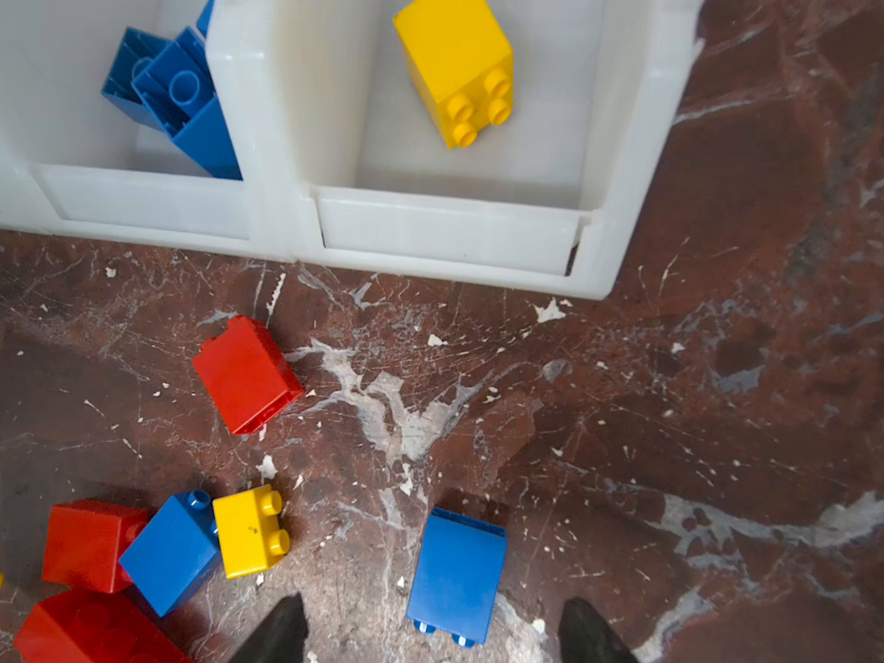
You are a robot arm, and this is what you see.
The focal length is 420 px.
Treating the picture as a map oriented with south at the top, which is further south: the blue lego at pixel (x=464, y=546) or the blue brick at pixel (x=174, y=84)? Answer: The blue brick
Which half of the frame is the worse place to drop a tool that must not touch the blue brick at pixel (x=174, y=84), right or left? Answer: Left
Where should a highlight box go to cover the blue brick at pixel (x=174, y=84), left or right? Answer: Left
